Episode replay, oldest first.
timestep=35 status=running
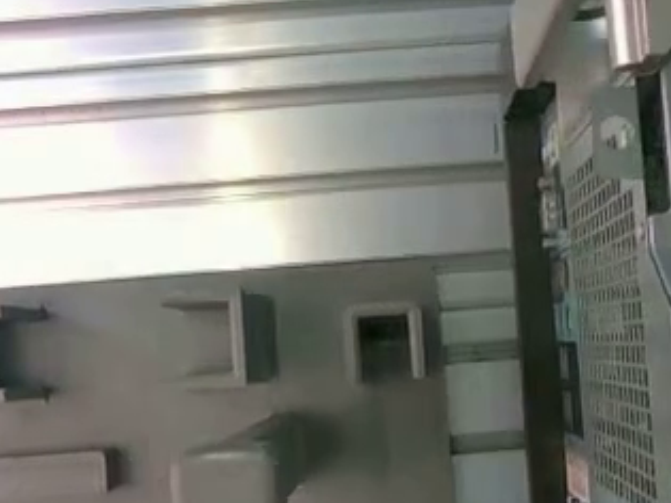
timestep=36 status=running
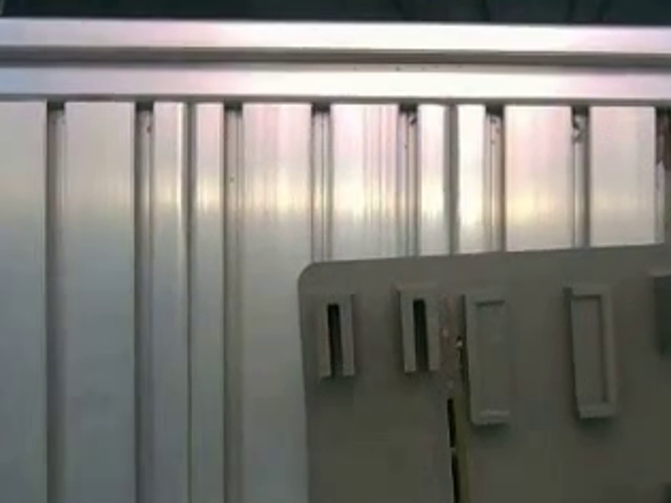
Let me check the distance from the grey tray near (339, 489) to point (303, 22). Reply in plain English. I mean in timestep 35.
Somewhere around 20.6 centimeters.

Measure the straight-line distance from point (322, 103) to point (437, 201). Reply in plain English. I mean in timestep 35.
Looks like 6.7 centimeters.

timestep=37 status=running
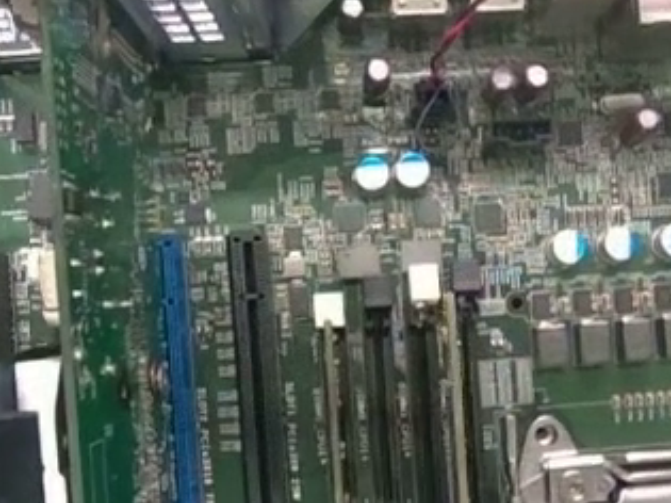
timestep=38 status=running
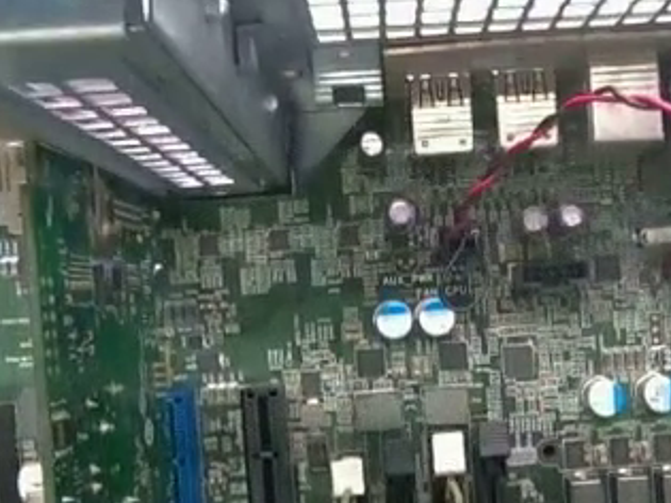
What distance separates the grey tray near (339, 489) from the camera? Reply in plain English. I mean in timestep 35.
35.7 centimeters from the camera.

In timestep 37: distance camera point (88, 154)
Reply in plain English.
Around 14.9 centimeters.

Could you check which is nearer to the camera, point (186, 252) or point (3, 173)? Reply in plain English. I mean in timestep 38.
I'd say point (3, 173).

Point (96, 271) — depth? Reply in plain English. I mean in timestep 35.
I'd estimate 38.1 centimeters.

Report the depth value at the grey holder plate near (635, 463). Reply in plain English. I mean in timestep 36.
Looks like 36.5 centimeters.

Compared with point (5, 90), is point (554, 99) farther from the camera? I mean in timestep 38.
yes

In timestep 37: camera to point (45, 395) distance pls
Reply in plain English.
Somewhere near 13.7 centimeters.

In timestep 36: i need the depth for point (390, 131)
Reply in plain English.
Depth: 39.1 centimeters.

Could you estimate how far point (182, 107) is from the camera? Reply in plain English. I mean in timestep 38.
About 11.7 centimeters from the camera.

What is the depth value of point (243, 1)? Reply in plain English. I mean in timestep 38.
That's 13.4 centimeters.

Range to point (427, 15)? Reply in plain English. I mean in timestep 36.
123.5 centimeters or so.

